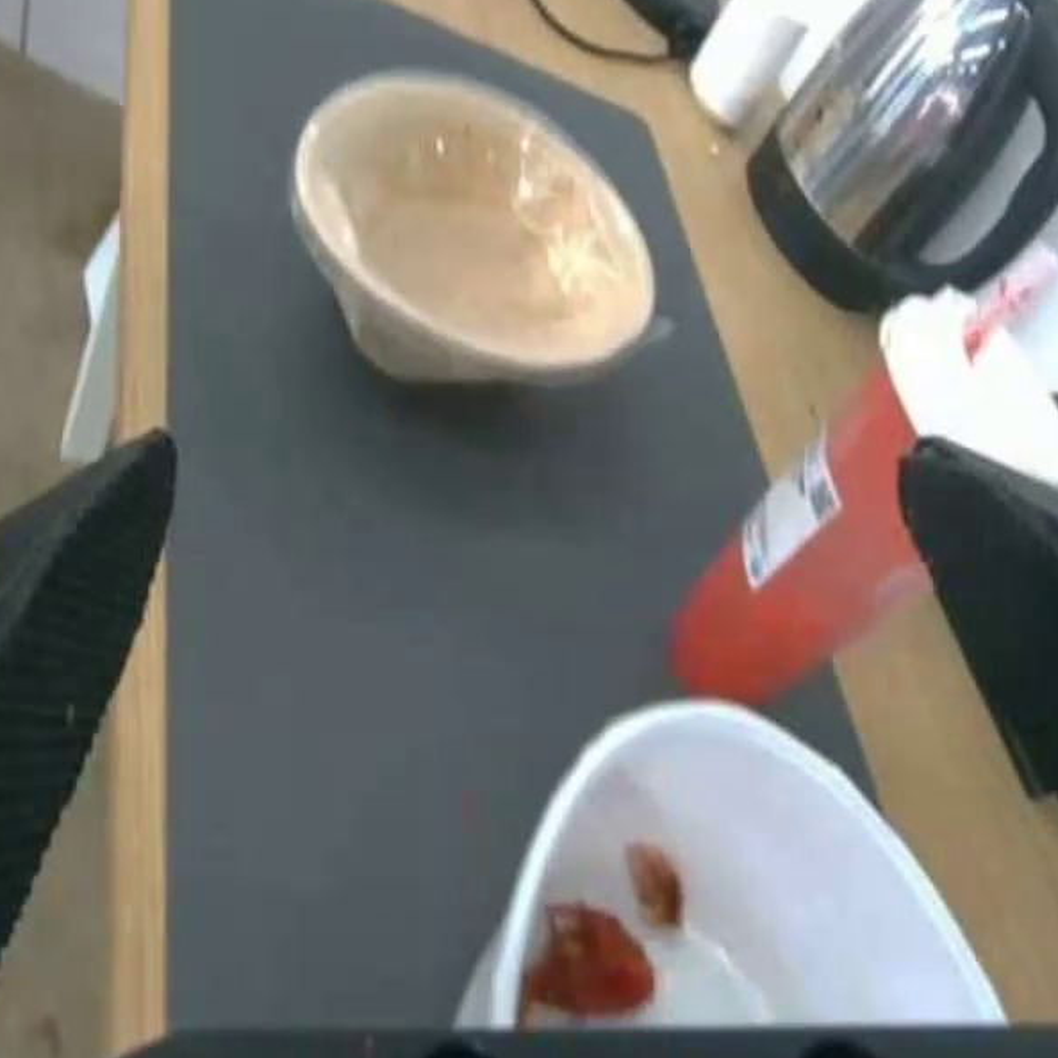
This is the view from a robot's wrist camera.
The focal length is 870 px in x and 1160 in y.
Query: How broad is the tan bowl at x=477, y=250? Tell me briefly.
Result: I'd put it at 6.0 inches.
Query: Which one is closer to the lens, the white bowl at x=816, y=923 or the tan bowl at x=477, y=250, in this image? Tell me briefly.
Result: Going with the white bowl.
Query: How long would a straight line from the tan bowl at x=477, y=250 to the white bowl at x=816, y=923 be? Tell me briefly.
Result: Best guess: 12.2 inches.
